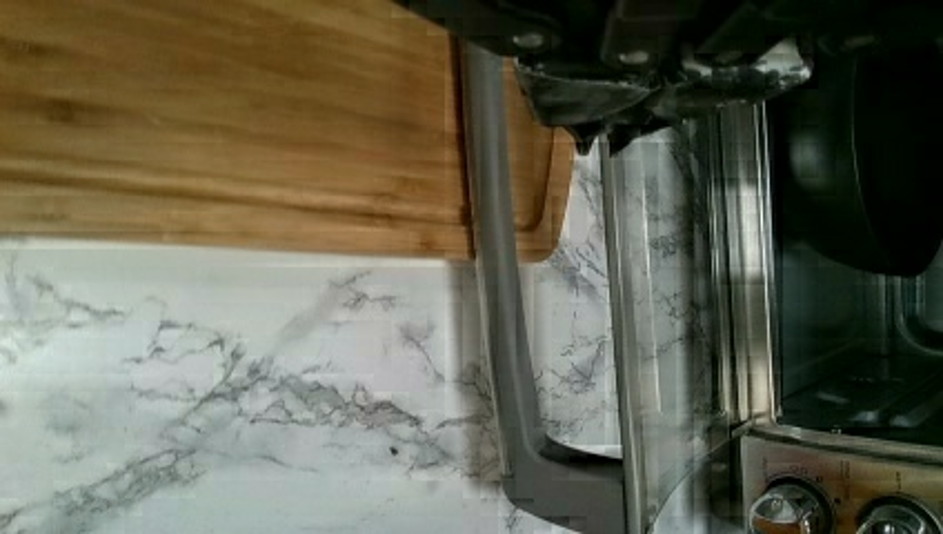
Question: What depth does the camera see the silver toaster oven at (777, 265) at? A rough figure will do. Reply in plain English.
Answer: It's about 40 centimeters away.

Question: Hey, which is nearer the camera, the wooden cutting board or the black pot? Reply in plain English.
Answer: The wooden cutting board sits closer.

